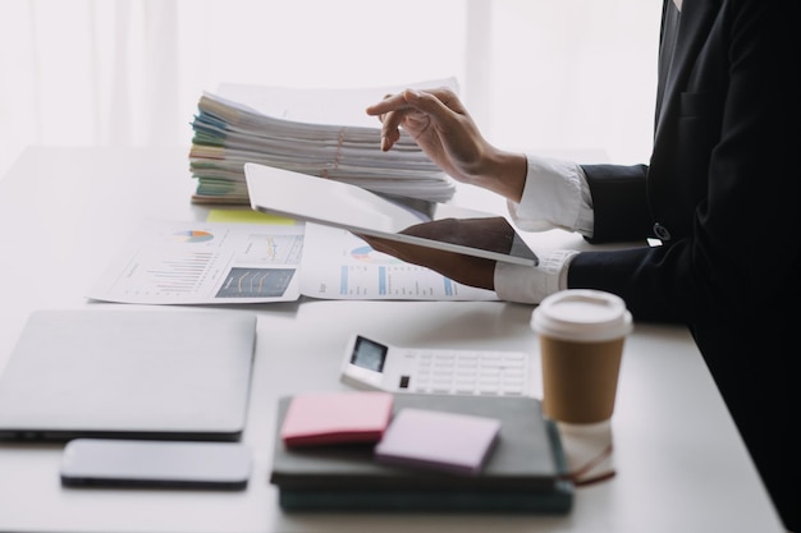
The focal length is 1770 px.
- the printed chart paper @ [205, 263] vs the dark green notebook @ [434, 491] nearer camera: The dark green notebook
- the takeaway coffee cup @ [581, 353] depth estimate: 4 ft
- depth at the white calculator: 5 ft
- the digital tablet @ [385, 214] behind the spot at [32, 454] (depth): 1 ft
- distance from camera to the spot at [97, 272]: 6 ft
